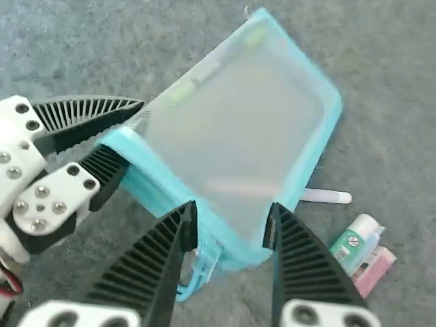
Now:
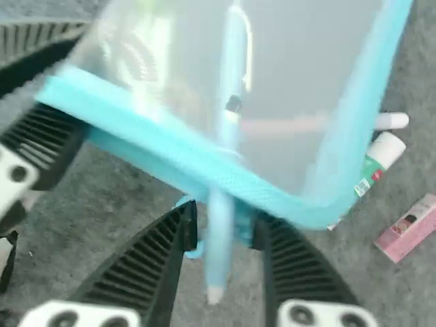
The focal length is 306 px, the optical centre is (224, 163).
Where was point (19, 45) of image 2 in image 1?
[89, 116]
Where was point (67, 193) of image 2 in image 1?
[75, 245]
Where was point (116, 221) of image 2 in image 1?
hidden
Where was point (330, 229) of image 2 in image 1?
hidden
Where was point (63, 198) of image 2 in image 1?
[70, 250]
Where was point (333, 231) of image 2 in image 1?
hidden
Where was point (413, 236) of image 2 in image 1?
[368, 280]
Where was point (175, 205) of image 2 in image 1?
hidden
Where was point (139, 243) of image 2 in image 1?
on the gripper
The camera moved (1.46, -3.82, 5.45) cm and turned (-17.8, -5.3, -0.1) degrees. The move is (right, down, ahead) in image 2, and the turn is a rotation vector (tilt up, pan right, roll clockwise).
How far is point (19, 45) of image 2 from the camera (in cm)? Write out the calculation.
In image 1: (89, 116)
Lens distortion: small
With the camera's turn undone = (89, 116) rotated by (17.8, 5.3, 0.1) degrees = (110, 14)
Parallax in x = 110 − 19 = 91 px
Pixels from centre = 110 − 224 = -114 px
Depth = (focal length × move right − pixels from centre × move ahead) ÷ parallax = (306 × 1.46 − (-114) × 5.45) ÷ 91 = (446.76 − (-621.3)) ÷ 91 = 1068.06 ÷ 91 = 11.7 cm
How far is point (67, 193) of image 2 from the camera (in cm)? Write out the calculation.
In image 1: (75, 245)
Lens distortion: small
With the camera's turn undone = (75, 245) rotated by (17.8, 5.3, 0.1) degrees = (113, 147)
Parallax in x = 113 − 67 = 46 px
Pixels from centre = 113 − 224 = -111 px
Depth = (focal length × move right − pixels from centre × move ahead) ÷ parallax = (306 × 1.46 − (-111) × 5.45) ÷ 46 = (446.76 − (-604.95)) ÷ 46 = 1051.71 ÷ 46 = 22.9 cm
